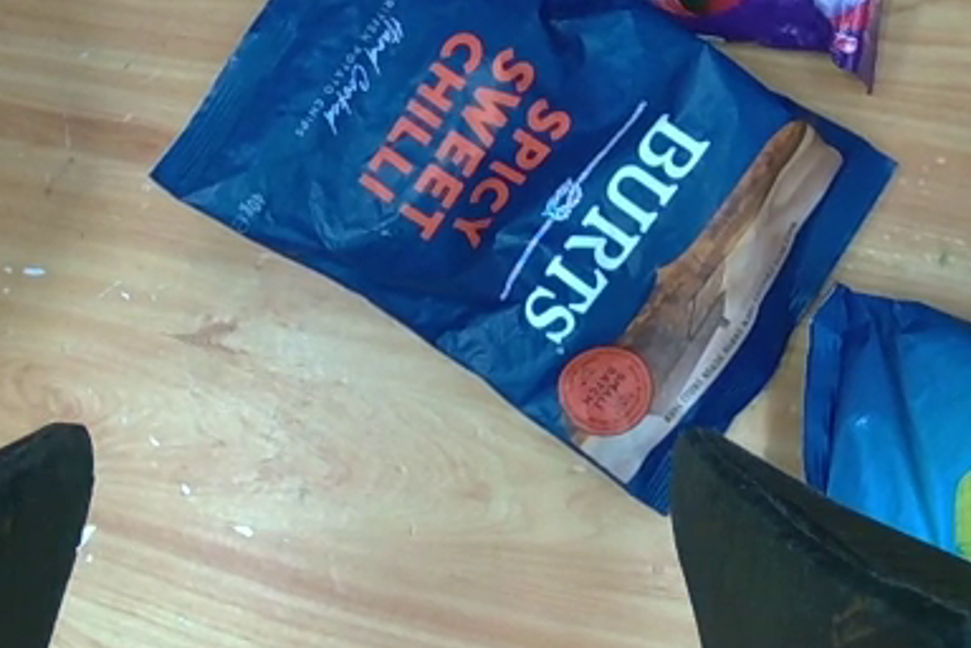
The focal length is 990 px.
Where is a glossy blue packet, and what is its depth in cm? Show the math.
Location: (484, 137)
Endpoints: (418, 330), (651, 5)
Size in pixels = sqrt((651 - 418)**2 + (330 - 5)**2) = 400 px
Real size ~ 12.4 cm
Distance from the camera = focal length * real size / size in pixels = 990 * 12.4 / 400 = 30.7 cm
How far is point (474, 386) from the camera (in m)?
0.340
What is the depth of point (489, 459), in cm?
33.8
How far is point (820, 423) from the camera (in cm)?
28.5
